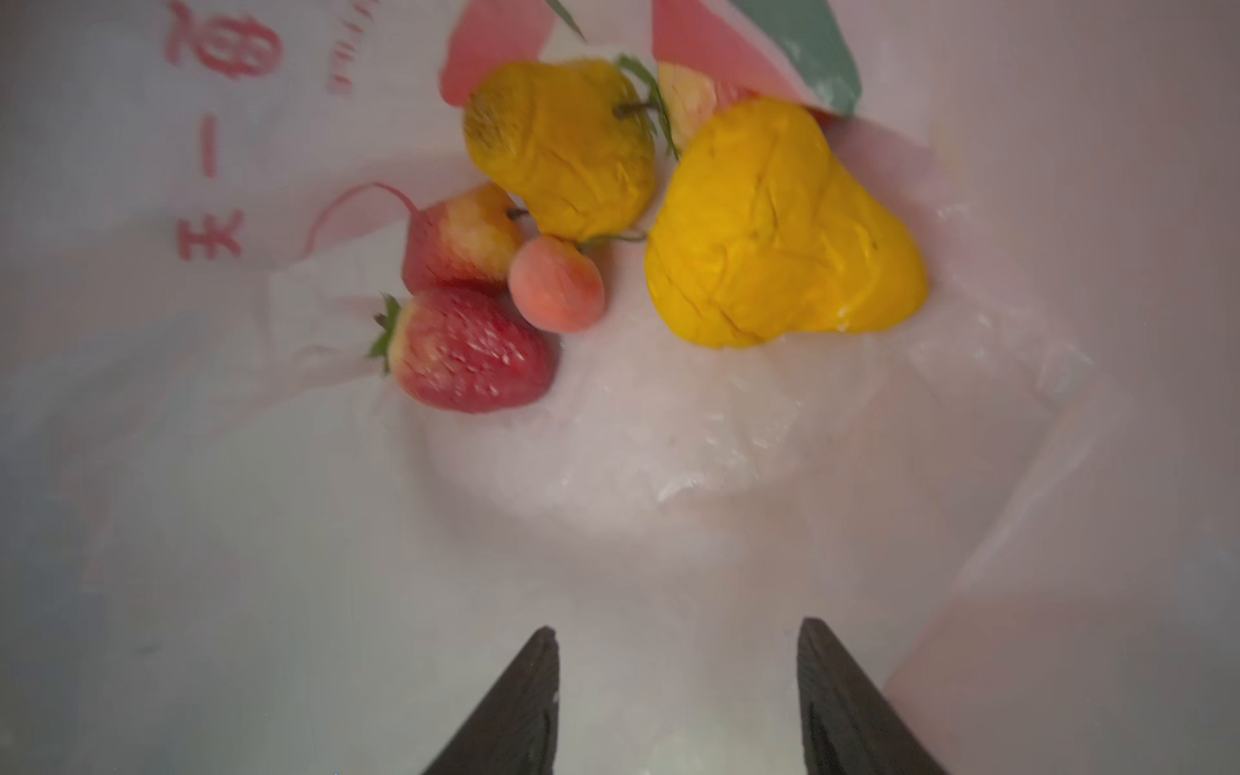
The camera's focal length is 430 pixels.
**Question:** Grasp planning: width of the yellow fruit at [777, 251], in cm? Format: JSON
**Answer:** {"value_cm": 7.1}

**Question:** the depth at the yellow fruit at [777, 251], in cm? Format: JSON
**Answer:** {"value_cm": 12.6}

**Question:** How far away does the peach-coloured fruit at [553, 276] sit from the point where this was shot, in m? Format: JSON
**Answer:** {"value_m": 0.170}

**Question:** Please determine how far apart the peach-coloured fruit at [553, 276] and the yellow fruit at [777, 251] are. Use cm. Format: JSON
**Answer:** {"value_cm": 8.6}

